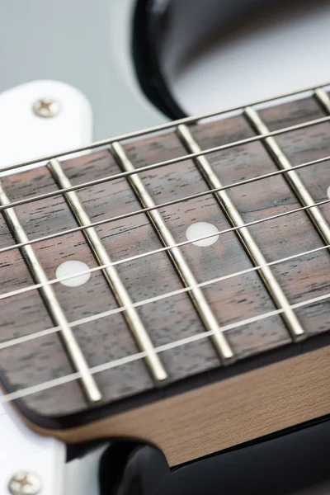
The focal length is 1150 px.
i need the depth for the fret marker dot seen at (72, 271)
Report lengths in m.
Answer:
Around 0.204 m.
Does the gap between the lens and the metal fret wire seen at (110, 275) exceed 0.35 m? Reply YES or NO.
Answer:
NO
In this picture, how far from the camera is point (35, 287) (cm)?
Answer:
About 20.0 cm from the camera.
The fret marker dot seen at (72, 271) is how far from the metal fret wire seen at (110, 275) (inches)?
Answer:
About 0.3 in apart.
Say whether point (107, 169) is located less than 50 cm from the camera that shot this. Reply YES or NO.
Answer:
YES
